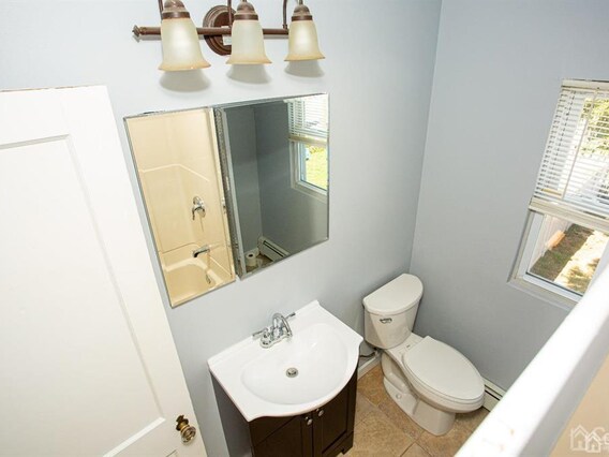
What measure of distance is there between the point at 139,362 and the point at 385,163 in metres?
1.35

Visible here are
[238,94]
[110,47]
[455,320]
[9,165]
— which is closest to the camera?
[9,165]

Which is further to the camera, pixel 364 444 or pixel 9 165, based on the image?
pixel 364 444

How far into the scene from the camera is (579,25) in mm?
1228

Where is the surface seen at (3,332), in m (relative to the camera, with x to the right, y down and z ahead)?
(-0.65, 0.22, 0.77)

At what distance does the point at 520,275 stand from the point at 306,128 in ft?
4.43

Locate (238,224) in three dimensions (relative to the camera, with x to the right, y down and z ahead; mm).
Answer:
(-254, -14, 1346)

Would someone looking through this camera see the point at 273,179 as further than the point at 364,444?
No

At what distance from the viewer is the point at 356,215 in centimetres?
174

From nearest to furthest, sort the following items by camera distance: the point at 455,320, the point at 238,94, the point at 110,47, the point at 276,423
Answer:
the point at 110,47
the point at 238,94
the point at 276,423
the point at 455,320

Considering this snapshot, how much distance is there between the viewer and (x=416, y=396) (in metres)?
1.99

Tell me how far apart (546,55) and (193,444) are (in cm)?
201

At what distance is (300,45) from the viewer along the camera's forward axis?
1.05 meters

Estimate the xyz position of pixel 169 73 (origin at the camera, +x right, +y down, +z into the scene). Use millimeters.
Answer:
(-377, -435, 983)

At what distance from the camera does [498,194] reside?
166 cm

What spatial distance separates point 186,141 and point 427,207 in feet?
4.72

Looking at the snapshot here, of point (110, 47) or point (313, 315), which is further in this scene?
point (313, 315)

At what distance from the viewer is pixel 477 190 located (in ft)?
5.68

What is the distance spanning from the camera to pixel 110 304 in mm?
923

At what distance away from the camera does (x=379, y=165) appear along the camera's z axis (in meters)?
1.71

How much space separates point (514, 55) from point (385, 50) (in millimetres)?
539

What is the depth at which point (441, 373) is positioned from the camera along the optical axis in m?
1.85

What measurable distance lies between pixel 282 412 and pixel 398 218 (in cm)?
121
